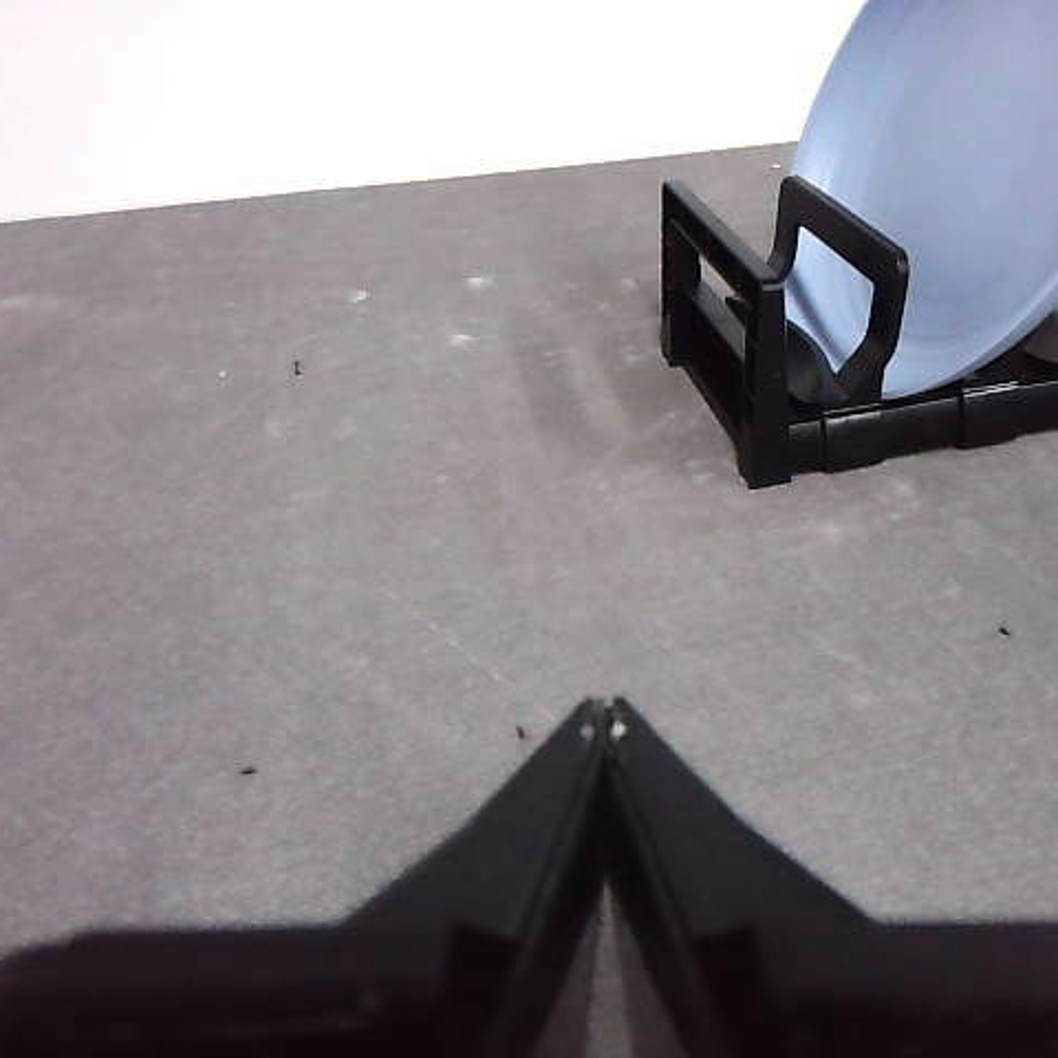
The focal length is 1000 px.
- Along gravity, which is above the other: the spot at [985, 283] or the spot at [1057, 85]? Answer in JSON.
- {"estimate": "spot at [1057, 85]"}
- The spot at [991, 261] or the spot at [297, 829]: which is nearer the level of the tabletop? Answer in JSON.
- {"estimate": "spot at [297, 829]"}
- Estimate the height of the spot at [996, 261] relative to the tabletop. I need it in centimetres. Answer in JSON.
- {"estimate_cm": 6.5}
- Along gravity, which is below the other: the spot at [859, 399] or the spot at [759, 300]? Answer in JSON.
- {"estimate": "spot at [859, 399]"}
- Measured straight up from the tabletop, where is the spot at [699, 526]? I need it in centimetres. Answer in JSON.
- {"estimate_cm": 0.0}
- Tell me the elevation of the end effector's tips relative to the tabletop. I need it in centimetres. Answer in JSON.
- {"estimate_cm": 10.3}
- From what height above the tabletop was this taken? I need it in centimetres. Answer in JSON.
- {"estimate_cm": 20.3}
